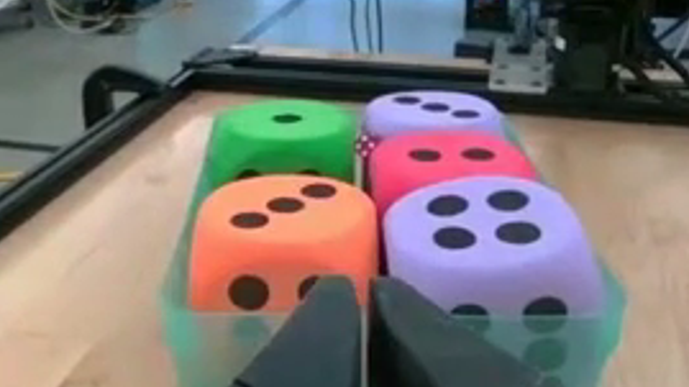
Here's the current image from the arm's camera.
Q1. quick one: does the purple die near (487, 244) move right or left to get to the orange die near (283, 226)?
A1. left

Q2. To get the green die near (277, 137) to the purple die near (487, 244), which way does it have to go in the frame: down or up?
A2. down

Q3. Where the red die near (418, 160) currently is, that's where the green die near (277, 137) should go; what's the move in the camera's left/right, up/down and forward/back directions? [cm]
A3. right 7.2 centimeters, down 1.3 centimeters, back 3.3 centimeters

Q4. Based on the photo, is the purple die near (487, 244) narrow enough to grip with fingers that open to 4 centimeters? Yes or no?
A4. no

